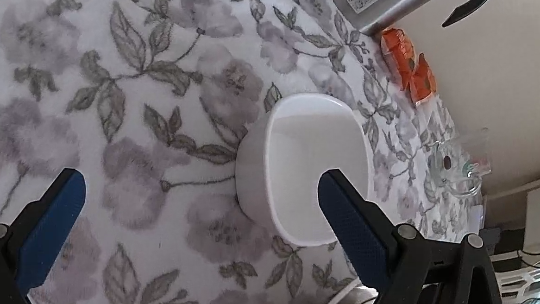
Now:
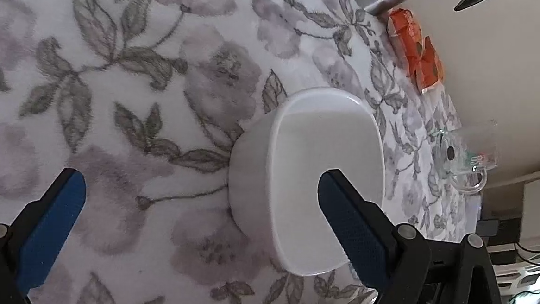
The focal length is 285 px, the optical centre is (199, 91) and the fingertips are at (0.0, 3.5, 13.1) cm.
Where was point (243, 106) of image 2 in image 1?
[248, 111]
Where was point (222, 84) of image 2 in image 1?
[230, 92]
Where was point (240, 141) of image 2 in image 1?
[245, 139]
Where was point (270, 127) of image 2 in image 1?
[266, 124]
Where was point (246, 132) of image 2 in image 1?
[250, 131]
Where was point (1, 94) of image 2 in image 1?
[50, 93]
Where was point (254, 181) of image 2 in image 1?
[256, 172]
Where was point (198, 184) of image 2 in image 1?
[210, 173]
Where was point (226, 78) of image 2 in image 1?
[233, 88]
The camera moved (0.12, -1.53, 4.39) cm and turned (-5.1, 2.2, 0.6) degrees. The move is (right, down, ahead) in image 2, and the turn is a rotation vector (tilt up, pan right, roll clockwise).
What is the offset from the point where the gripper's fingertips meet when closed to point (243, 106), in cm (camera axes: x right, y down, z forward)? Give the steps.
In image 1: (248, 111)
Lens distortion: small
With the camera's turn undone = (248, 111) rotated by (5.1, -2.2, -0.6) degrees = (237, 85)
Parallax in y = 85 - 106 = -21 px
Pixels from centre = 85 - 91 = -6 px
Depth = (focal length * move down - pixels from centre * move ahead) / parallax = (285 * (-1.53) - (-6) * 4.39) / (-21) = (-436.05 - (-26.34)) / (-21) = -409.71 / (-21) = 19.5 cm
Right of the camera = (x - centre x) * depth / focal length = (243 - 199) * 19.5 / 285 = 3.0 cm
Down from the camera = (y - centre y) * depth / focal length = (106 - 91) * 19.5 / 285 = 1.0 cm
From the fingertips = (right, down, depth) - fingertips = (3.0, 1.0, 19.5) - (0.0, 3.5, 13.1) = (3.0, -2.5, 6.4) cm
Between the fingers? no
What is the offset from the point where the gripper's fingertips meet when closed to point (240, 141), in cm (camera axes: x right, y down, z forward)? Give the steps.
In image 1: (245, 139)
Lens distortion: small
With the camera's turn undone = (245, 139) rotated by (5.1, -2.2, -0.6) degrees = (234, 113)
Parallax in y = 113 - 141 = -28 px
Pixels from centre = 113 - 91 = 22 px
Depth = (focal length * move down - pixels from centre * move ahead) / parallax = (285 * (-1.53) - 22 * 4.39) / (-28) = (-436.05 - 96.58) / (-28) = -532.63 / (-28) = 19.0 cm
Right of the camera = (x - centre x) * depth / focal length = (240 - 199) * 19.0 / 285 = 2.7 cm
Down from the camera = (y - centre y) * depth / focal length = (141 - 91) * 19.0 / 285 = 3.3 cm
From the fingertips = (right, down, depth) - fingertips = (2.7, 3.3, 19.0) - (0.0, 3.5, 13.1) = (2.7, -0.2, 5.9) cm
Between the fingers? no
